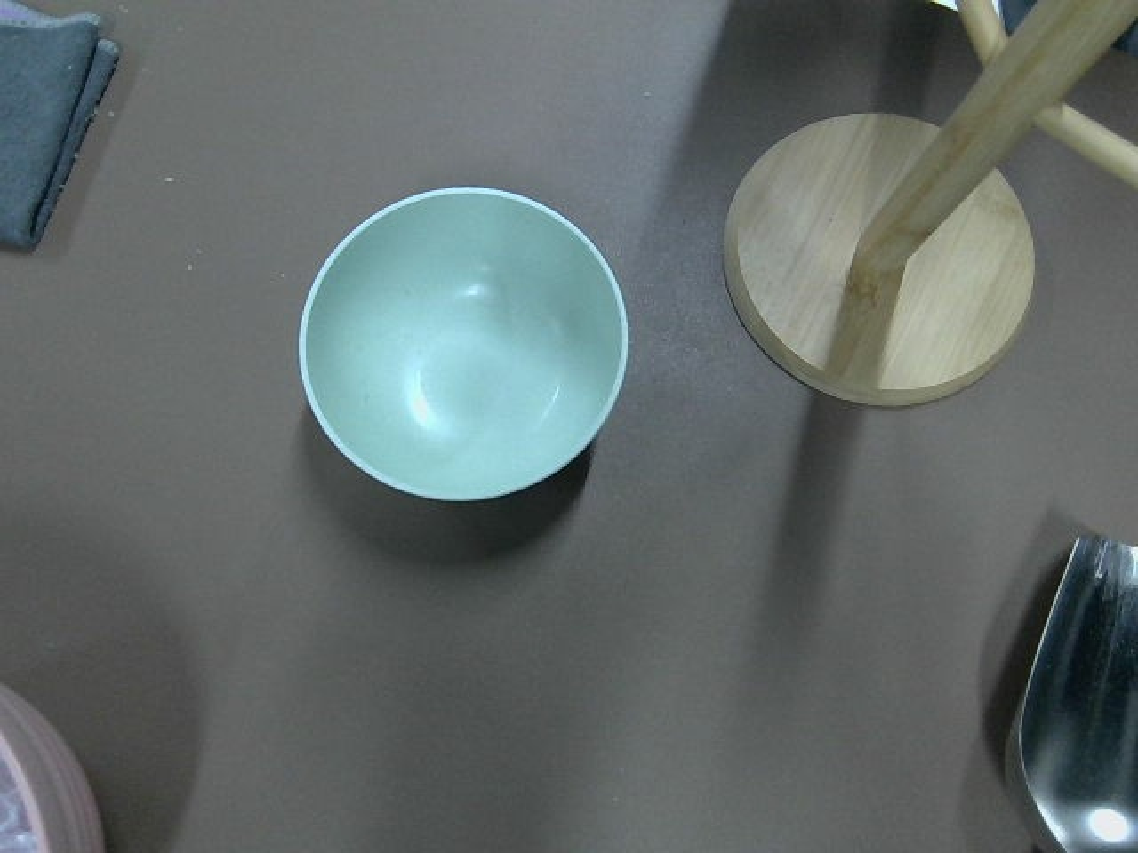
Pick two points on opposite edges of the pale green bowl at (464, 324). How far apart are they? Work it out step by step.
Physical size ≈ 13.3 cm
Opposite edges: (299, 344), (626, 344)
Size in pixels = 626 - 299 = 327 px
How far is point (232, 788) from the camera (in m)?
0.347
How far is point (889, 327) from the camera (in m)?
0.386
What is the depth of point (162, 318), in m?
0.396
